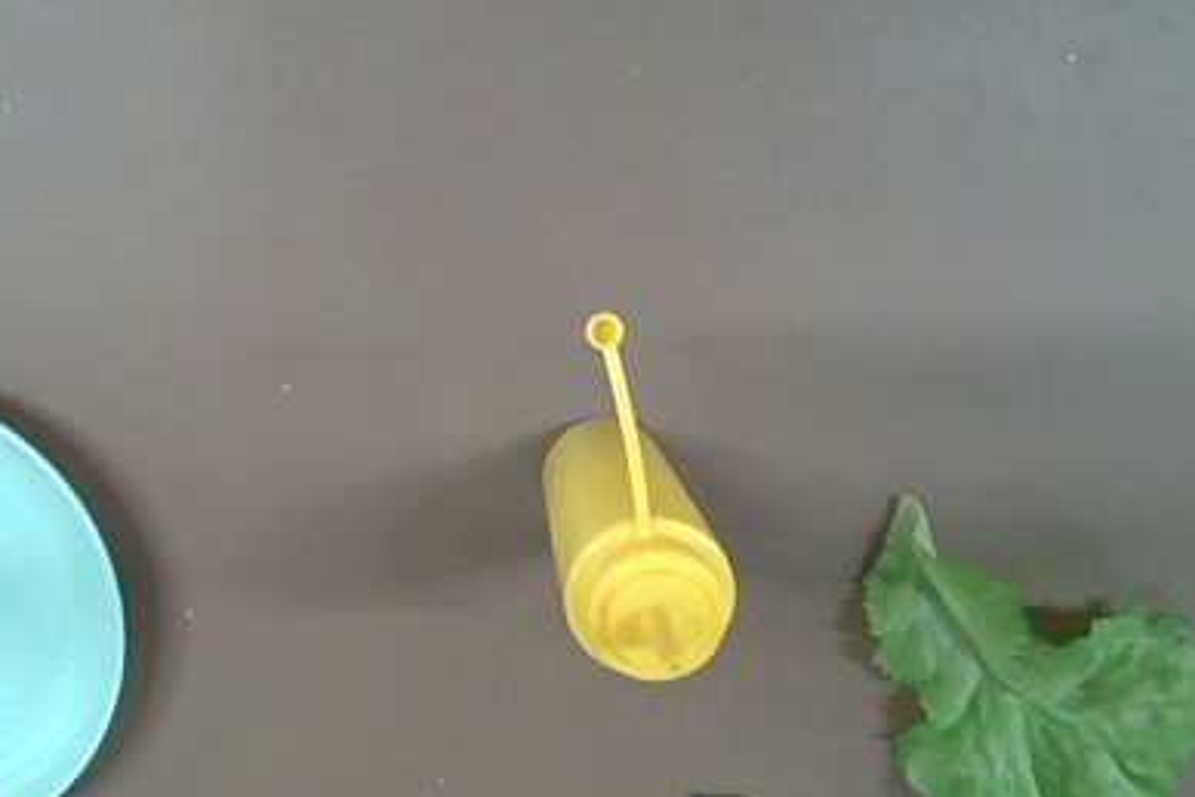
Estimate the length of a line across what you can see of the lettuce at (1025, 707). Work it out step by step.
Real size ≈ 13.9 cm
Opposite edges: (869, 635), (1180, 778)
Size in the image = √((1180 − 869)² + (778 − 635)²) = 342 px
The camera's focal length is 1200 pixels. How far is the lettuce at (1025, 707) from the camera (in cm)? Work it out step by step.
Distance = focal length × real size ÷ size in the image = 1200 × 13.9 ÷ 342 = 48.8 cm
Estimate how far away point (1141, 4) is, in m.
0.428
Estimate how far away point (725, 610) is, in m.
0.324
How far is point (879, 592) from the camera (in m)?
0.468
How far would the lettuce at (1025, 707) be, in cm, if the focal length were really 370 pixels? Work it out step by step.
Distance = focal length × real size ÷ size in the image = 370 × 13.9 ÷ 342 = 15.0 cm
